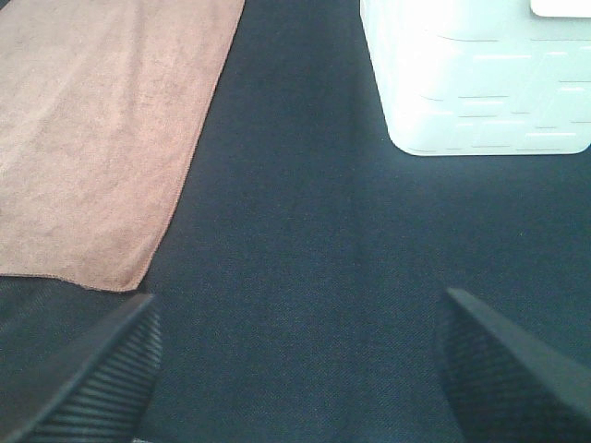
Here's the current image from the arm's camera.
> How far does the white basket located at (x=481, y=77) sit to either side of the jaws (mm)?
right by 160 mm
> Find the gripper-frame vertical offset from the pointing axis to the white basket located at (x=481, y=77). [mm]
up by 34 mm
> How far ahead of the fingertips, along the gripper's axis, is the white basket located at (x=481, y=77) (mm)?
roughly 293 mm
